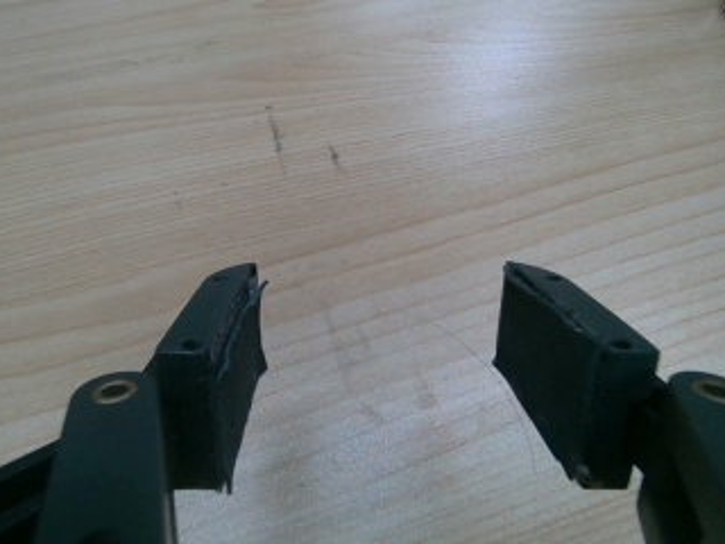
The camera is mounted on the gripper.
nearest to cam (point (x=139, y=73)|point (x=649, y=418)):
point (x=649, y=418)
dist point (x=209, y=434) to point (x=531, y=522) (cm):
9.6
point (x=651, y=422) depth estimate (cm):
7.2
point (x=19, y=98) camera depth (cm):
20.9
